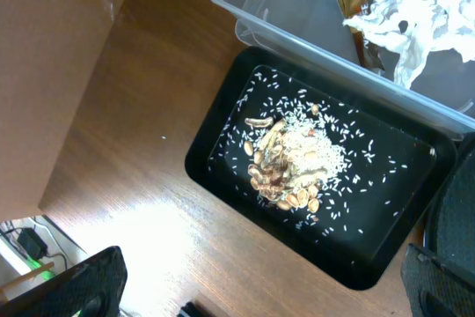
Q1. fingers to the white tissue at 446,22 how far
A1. It's 307 mm.

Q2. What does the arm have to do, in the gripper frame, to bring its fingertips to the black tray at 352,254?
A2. In the tool frame, the offset from the fingertips to the black tray at 352,254 is 103 mm to the right, 180 mm down and 187 mm forward.

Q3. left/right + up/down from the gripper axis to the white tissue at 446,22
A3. It's 178 mm to the right and 71 mm up in the gripper's frame.

